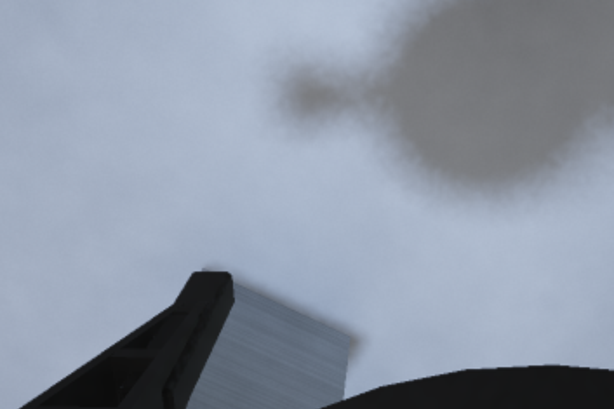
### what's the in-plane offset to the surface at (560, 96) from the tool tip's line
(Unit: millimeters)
Right 39 mm / up 9 mm.

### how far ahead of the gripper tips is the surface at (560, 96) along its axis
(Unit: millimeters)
Approx. 100 mm.

